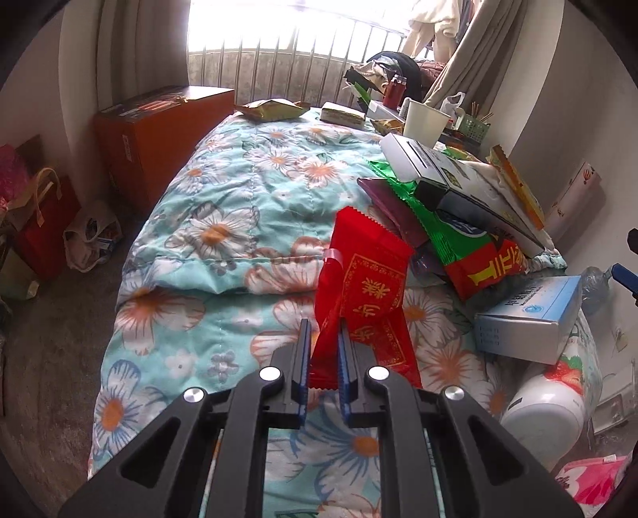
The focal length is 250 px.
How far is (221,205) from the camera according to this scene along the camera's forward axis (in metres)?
0.180

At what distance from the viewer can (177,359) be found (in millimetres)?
111

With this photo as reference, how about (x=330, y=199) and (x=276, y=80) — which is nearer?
(x=330, y=199)

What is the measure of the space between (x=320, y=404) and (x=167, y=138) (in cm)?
83.4

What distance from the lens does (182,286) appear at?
0.431 ft

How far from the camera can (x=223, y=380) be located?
112mm

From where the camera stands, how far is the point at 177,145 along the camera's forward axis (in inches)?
25.30

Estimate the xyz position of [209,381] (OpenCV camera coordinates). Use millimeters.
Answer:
(-57, 59, 110)

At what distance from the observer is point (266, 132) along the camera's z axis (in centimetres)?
27.5

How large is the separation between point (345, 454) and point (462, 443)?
0.264ft

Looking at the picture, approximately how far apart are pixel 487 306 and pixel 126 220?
1.132 meters

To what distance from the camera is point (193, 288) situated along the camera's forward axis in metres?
0.134

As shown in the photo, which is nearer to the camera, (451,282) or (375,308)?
(375,308)

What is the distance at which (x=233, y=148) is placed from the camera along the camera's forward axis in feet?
0.792

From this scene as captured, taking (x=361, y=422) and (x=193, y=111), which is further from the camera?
(x=193, y=111)

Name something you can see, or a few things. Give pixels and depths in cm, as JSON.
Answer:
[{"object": "red wrapper", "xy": [365, 279], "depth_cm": 11.5}]

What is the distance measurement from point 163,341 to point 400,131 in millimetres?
428

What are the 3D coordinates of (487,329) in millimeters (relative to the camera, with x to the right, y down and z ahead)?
(122, 44, 143)
